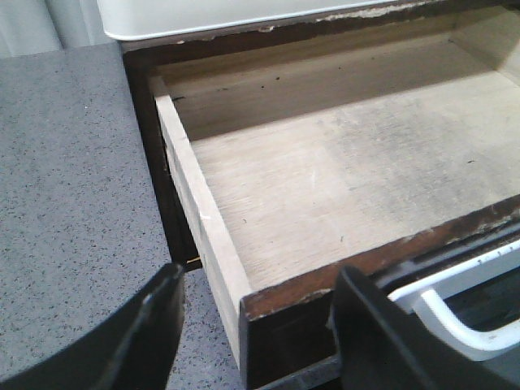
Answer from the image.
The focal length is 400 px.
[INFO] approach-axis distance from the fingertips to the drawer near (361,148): 19.9 cm.
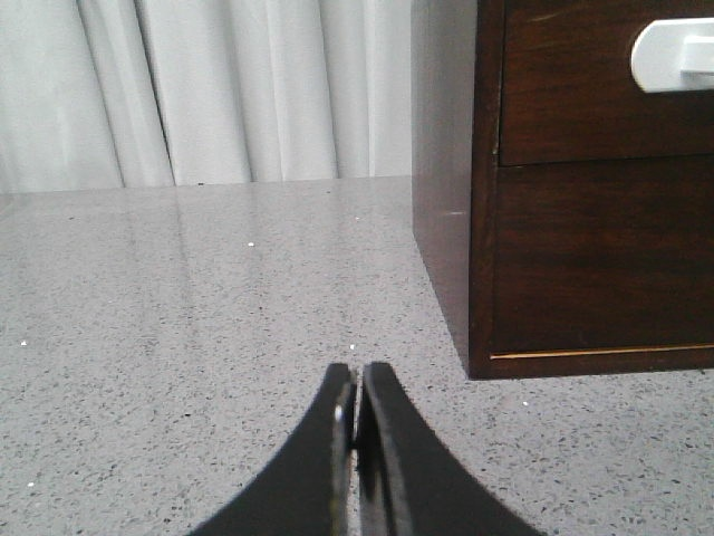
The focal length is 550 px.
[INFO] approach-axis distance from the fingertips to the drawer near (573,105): 16.0 cm.
